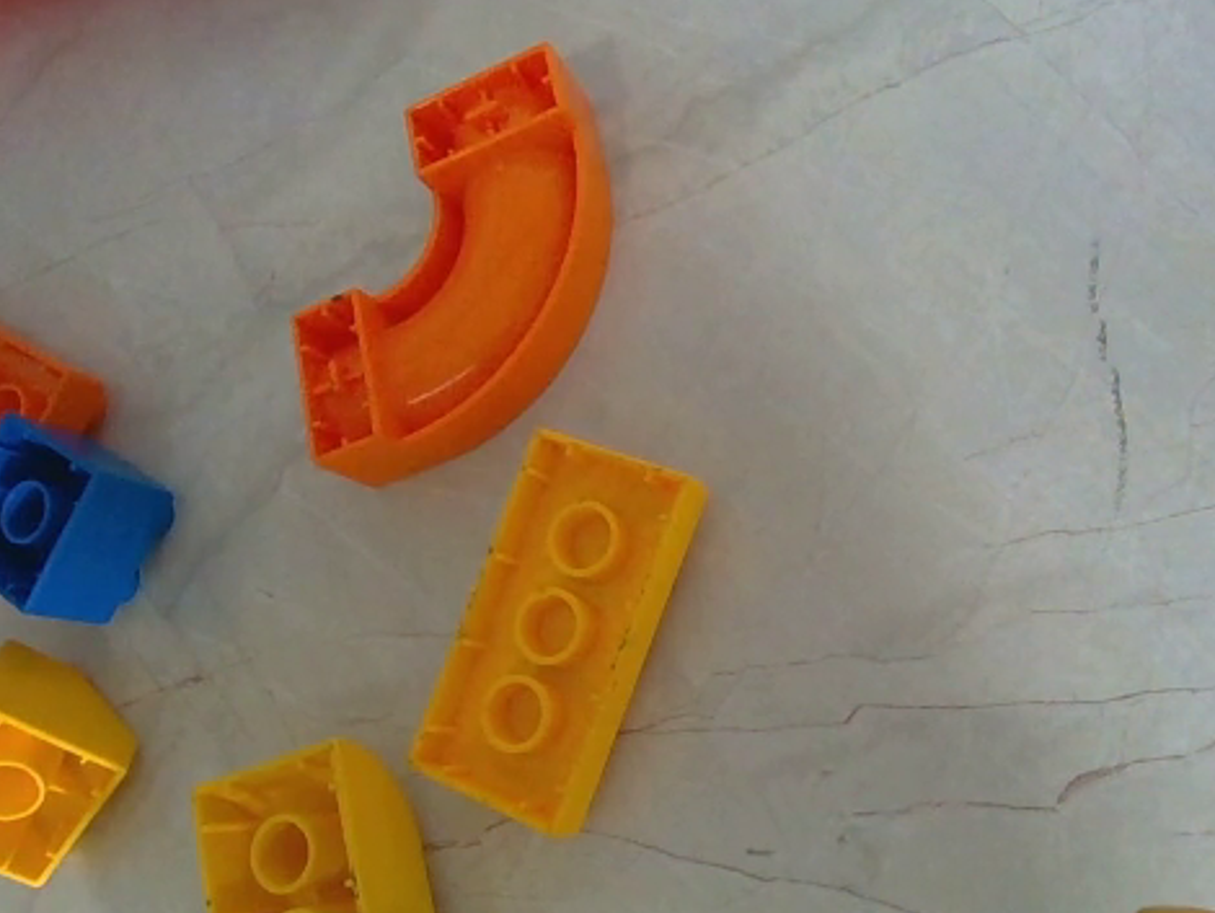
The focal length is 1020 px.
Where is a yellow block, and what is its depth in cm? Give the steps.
Position in the image: (598, 521)
Edges: (490, 804), (623, 456)
Span in the image = √((623 - 490)² + (804 - 456)²) = 373 px
Real span ≈ 6.3 cm
Depth = focal length · real span / span in the image = 1020 · 6.3 / 373 = 17.2 cm
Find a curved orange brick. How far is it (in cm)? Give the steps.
Position in the image: (414, 371)
Edges: (356, 478), (573, 78)
Span in the image = √((573 - 356)² + (478 - 78)²) = 455 px
Real span ≈ 8.6 cm
Depth = focal length · real span / span in the image = 1020 · 8.6 / 455 = 19.3 cm
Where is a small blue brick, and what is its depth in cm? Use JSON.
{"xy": [52, 521], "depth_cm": 20.1}
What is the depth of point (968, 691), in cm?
16.3
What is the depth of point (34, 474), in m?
0.207
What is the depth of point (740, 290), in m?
0.187
